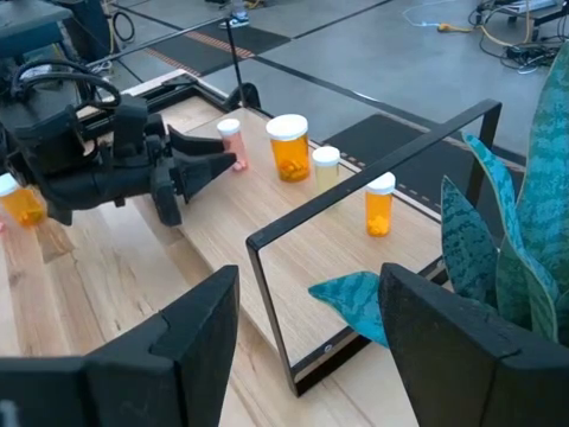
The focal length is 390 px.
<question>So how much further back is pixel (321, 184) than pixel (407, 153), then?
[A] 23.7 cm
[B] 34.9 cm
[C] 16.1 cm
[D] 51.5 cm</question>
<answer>[C]</answer>
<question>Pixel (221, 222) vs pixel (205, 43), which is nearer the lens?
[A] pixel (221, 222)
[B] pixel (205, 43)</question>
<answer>[A]</answer>
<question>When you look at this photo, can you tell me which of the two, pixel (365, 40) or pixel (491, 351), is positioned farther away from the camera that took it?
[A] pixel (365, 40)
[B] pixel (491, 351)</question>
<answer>[A]</answer>
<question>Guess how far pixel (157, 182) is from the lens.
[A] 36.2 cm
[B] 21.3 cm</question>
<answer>[A]</answer>
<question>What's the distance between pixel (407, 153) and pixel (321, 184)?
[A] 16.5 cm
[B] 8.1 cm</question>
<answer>[A]</answer>
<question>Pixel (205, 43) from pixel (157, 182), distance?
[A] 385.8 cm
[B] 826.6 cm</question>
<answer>[A]</answer>
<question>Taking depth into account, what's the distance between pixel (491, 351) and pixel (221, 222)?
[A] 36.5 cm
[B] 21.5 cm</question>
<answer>[A]</answer>
